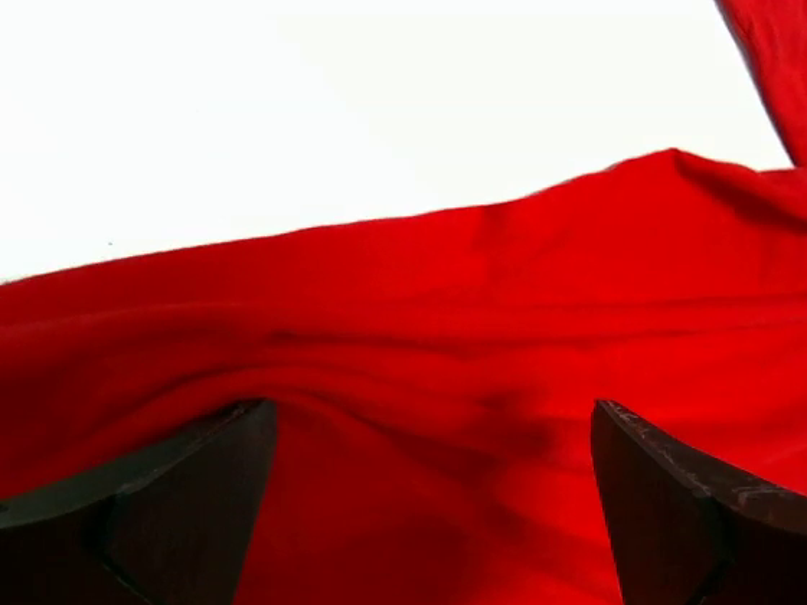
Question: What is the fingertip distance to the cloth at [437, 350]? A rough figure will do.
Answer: about 3 cm

